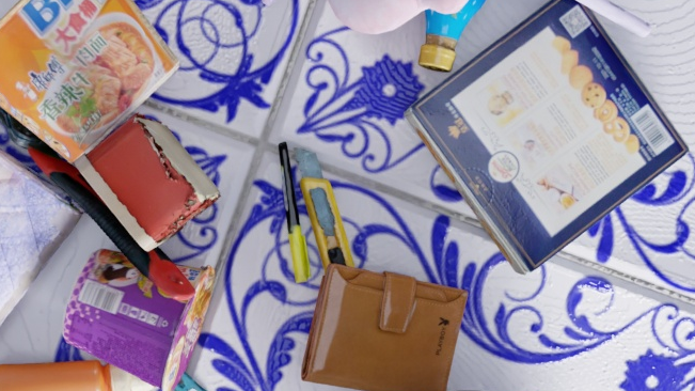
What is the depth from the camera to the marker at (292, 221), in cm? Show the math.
Edges: (283, 141), (302, 282)
Real span parallel to the image plane ≈ 12.4 cm
Apparent span = √((302 − 283)² + (282 − 141)²) = 142 px
Focal length ≈ 980 px
Distance from the camera = focal length × real span ÷ apparent span = 980 × 12.4 ÷ 142 = 85.6 cm
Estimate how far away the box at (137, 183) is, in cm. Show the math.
Edges: (110, 135), (184, 226)
Real span parallel to the image plane ≈ 9.3 cm
Apparent span = √((184 − 110)² + (226 − 135)²) = 117 px
Distance from the camera = focal length × real span ÷ apparent span = 980 × 9.3 ÷ 117 = 77.9 cm
